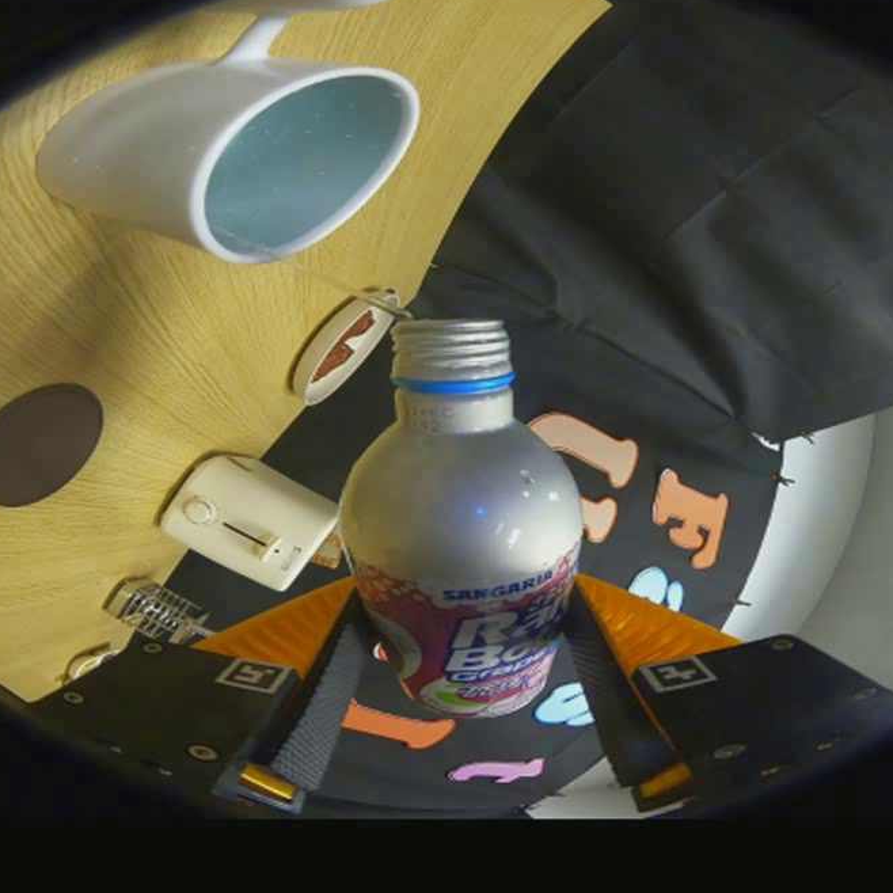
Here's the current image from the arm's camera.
How wide is the silver bottle where the fingers would close on it (metres)? No need to be exact. Answer in JSON.
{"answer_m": 0.06}
